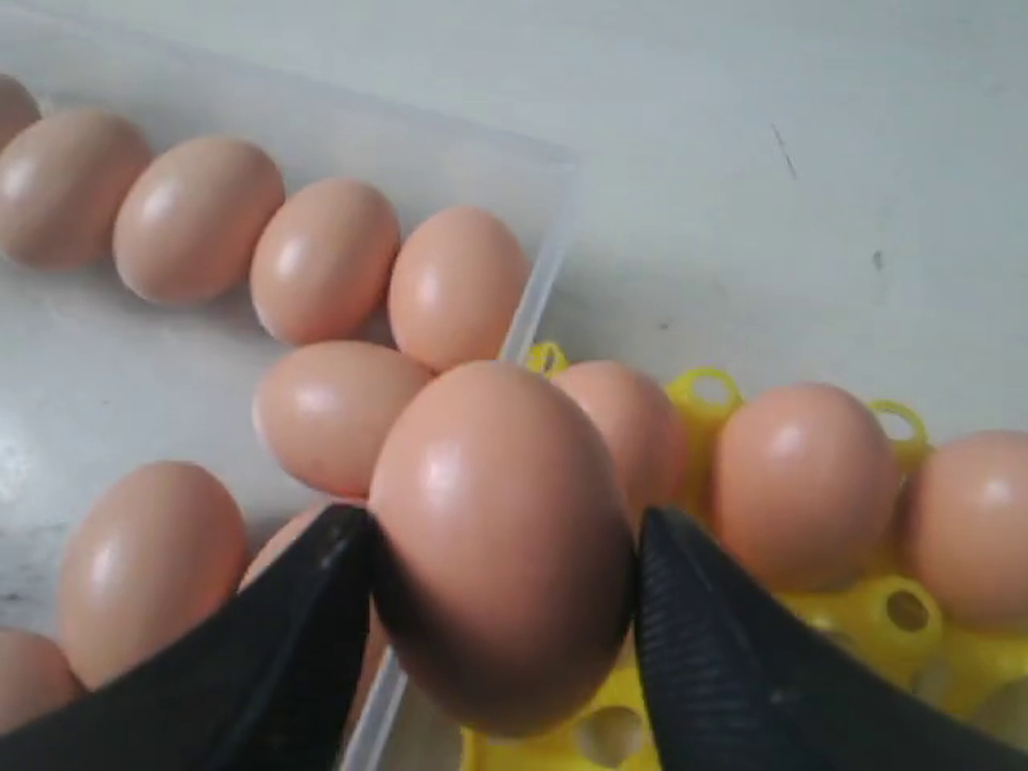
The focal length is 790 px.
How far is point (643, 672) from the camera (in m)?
0.116
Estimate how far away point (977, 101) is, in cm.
32.4
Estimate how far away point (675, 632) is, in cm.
10.0
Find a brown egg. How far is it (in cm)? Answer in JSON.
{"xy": [505, 595], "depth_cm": 10.5}
